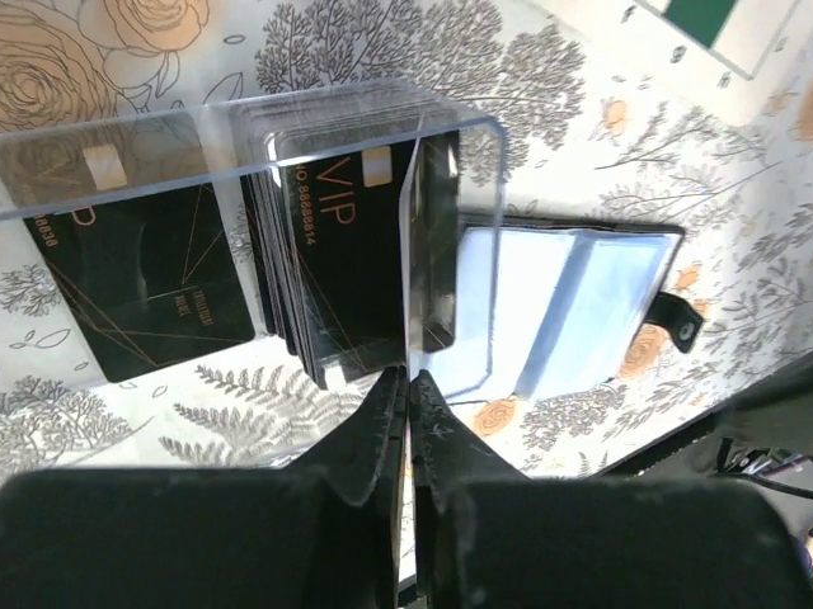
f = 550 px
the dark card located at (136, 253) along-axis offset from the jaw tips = 4.6 cm
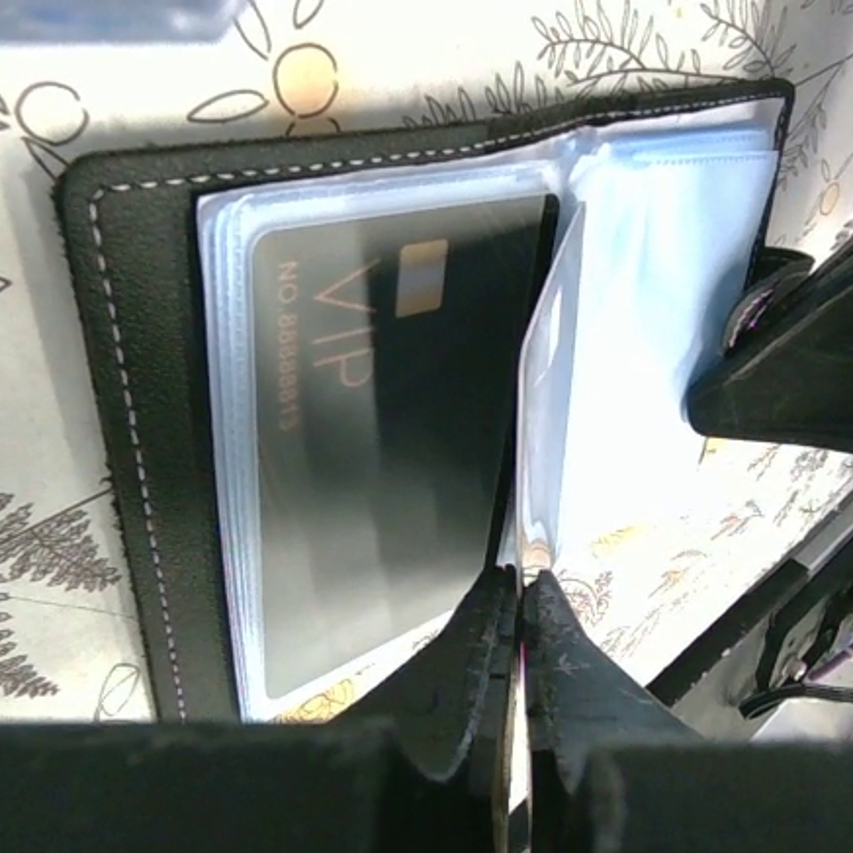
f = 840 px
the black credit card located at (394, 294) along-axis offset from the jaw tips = 2.0 cm
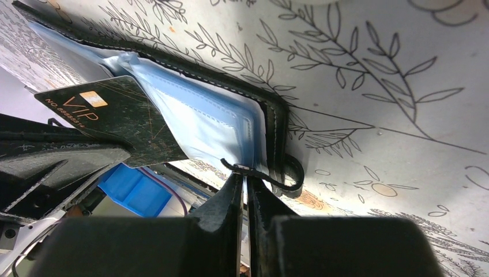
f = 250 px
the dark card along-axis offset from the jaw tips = 1.8 cm
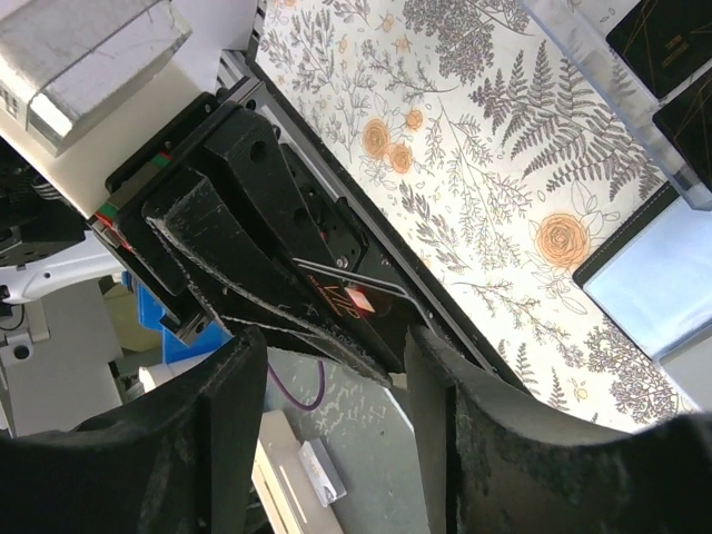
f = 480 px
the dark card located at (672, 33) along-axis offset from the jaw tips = 19.4 cm
